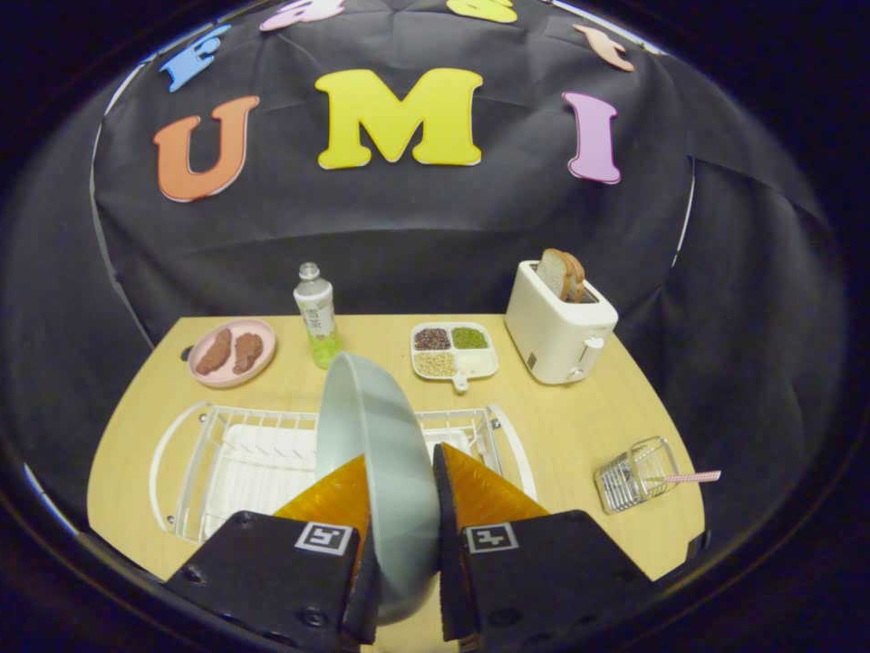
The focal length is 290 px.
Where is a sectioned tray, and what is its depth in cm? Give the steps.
Pixel: (455, 350)
Edge pixels: (411, 357), (497, 357)
Span in the image = 497 - 411 = 86 px
Physical span: about 16.7 cm
Distance = focal length * physical span / span in the image = 290 * 16.7 / 86 = 56.3 cm
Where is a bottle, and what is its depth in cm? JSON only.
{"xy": [315, 313], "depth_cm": 46.9}
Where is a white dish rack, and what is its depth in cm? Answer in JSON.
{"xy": [236, 458], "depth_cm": 34.2}
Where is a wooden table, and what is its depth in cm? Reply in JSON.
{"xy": [589, 426], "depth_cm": 42.2}
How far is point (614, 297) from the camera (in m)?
0.781
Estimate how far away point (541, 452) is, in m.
0.387
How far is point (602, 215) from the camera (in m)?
0.603
